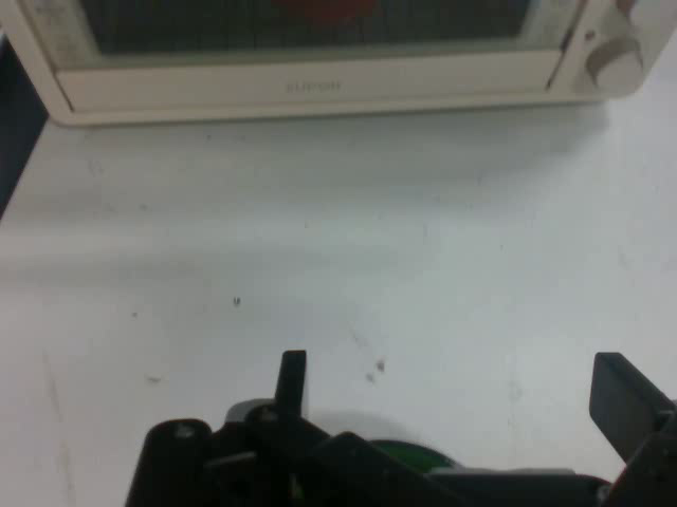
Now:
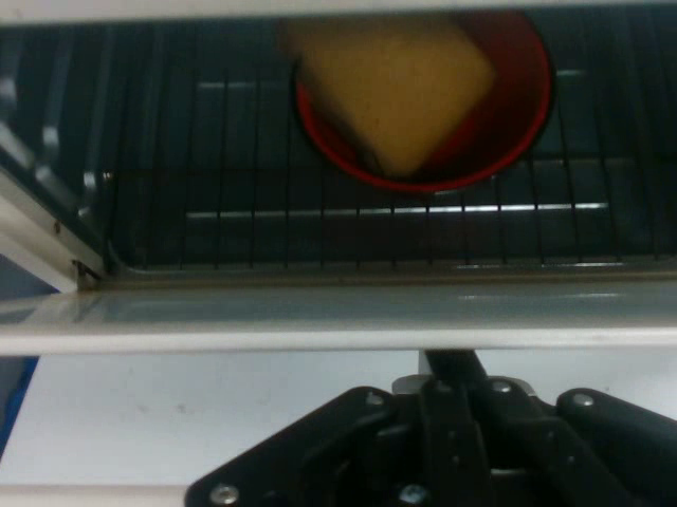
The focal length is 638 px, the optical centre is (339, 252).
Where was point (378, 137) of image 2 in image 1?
out of view
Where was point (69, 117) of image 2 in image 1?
out of view
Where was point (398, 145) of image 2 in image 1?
out of view
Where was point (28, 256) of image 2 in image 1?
[28, 38]
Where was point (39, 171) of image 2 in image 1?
out of view
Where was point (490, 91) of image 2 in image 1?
out of view
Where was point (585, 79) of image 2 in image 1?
out of view
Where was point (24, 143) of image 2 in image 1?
out of view
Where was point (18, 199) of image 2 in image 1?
out of view
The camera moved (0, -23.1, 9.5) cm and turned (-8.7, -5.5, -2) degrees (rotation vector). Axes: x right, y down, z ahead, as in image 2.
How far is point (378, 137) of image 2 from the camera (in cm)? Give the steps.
Match in image 1: out of view, so can't triangulate
Estimated depth: about 38.9 cm
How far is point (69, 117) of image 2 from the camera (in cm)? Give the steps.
Match in image 1: out of view, so can't triangulate
Estimated depth: about 36.6 cm
